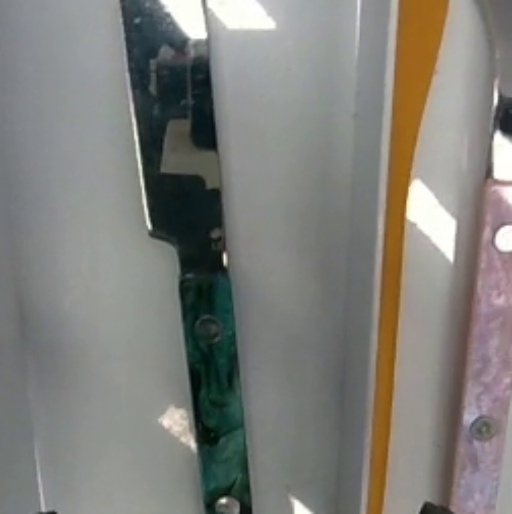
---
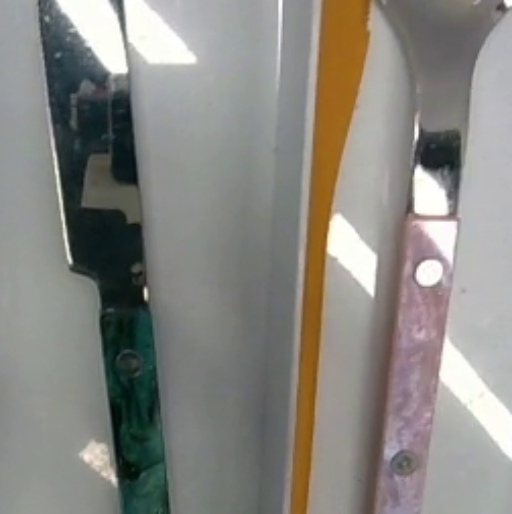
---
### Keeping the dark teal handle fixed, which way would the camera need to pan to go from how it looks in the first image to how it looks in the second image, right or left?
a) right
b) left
a) right

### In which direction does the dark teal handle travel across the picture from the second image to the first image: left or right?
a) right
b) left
a) right

